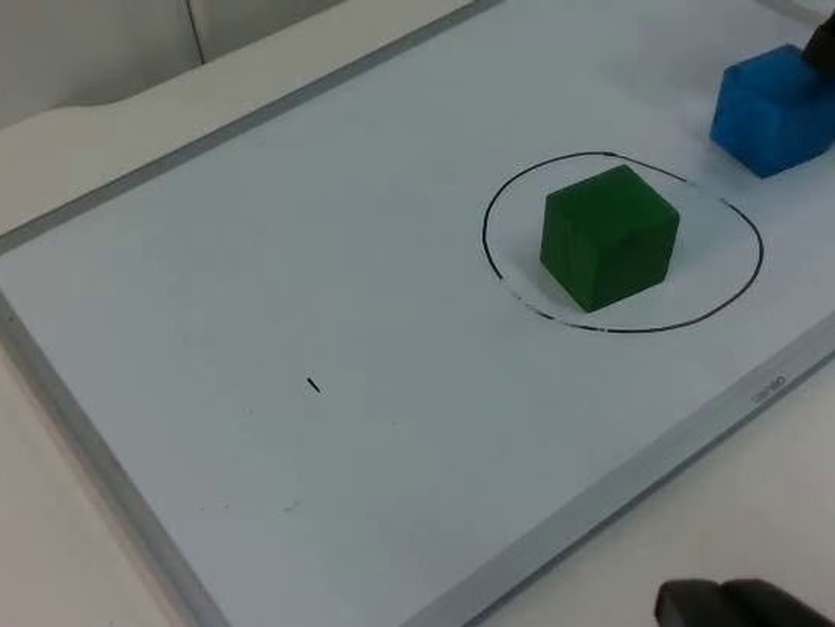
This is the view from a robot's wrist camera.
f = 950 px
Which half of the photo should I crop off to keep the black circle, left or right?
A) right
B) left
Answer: B
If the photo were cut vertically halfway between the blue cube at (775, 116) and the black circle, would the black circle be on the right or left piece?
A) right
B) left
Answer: B
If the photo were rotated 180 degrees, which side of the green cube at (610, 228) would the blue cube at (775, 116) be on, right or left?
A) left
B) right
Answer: A
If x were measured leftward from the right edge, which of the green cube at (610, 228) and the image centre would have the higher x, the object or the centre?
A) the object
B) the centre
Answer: B
